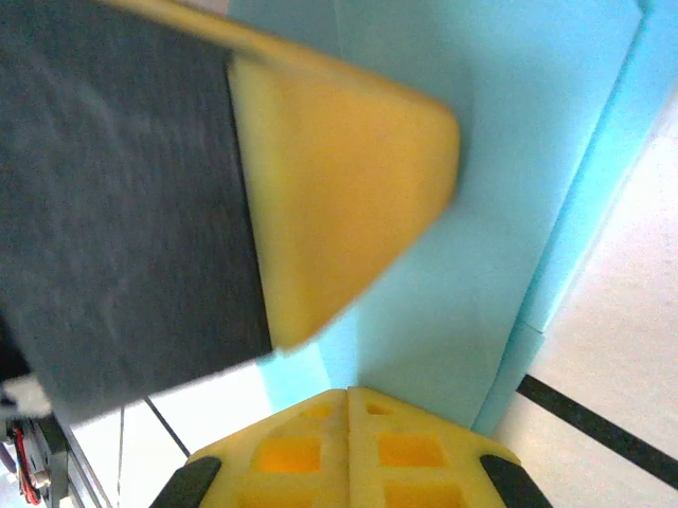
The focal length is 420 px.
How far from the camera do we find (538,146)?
0.06m

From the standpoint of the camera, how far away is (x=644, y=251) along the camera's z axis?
0.183 ft

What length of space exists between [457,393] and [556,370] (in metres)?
0.02

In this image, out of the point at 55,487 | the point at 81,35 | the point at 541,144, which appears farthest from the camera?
the point at 55,487

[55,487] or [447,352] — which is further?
[55,487]

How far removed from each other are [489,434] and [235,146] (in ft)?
0.22

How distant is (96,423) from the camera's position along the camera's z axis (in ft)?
0.74

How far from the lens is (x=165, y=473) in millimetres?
173

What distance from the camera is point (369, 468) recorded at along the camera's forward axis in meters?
0.06

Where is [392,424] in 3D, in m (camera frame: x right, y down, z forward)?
(0.009, 0.029, 0.073)

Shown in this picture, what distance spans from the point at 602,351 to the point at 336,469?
42 mm

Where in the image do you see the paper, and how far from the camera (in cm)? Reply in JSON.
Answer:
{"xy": [510, 180], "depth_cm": 6.6}

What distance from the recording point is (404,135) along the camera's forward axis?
0.174 feet

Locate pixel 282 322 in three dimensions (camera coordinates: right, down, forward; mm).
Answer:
(-7, 8, 51)

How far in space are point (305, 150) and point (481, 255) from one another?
41 mm

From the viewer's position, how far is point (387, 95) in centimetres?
4.9

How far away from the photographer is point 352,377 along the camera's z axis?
0.10 m

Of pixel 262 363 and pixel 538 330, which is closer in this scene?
pixel 538 330
